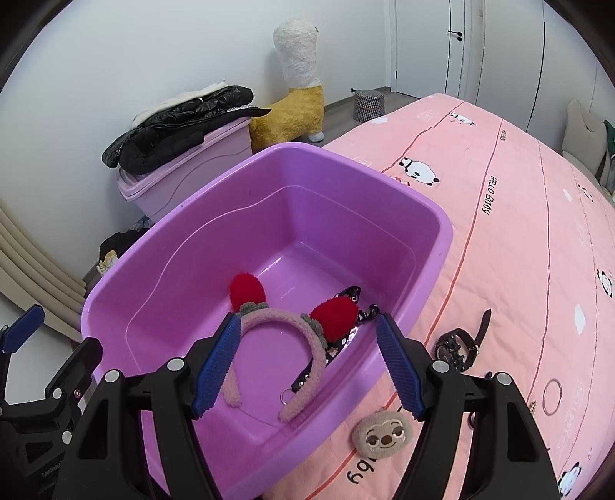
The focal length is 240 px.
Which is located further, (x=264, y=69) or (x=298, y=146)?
(x=264, y=69)

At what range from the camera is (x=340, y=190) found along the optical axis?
29.2 centimetres

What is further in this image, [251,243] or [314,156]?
[251,243]

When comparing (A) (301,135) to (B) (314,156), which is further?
(A) (301,135)

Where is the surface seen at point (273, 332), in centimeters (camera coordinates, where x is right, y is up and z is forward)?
(-5.3, -10.3, 33.7)

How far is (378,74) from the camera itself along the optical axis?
2072 mm

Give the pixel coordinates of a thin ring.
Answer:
(552,396)

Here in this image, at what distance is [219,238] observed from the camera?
0.30m

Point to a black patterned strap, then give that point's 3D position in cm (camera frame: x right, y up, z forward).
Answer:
(308, 375), at (-0.2, -15.5, 30.0)

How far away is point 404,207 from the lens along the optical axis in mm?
241

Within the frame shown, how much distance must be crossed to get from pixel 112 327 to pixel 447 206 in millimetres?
633

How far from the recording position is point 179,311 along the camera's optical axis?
0.965 ft

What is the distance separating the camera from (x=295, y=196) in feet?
1.14

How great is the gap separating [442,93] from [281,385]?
3.06m

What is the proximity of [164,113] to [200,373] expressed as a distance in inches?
45.58

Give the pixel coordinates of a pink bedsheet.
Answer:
(518,230)

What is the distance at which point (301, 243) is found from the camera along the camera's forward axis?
42.1cm

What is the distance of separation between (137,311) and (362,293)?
1.059ft

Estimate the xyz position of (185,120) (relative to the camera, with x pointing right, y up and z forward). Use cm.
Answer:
(-54.9, 63.0, 80.8)

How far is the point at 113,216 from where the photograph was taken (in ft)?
3.55

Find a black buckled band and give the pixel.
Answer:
(459,344)

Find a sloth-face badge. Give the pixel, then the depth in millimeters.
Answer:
(384, 434), 222 millimeters
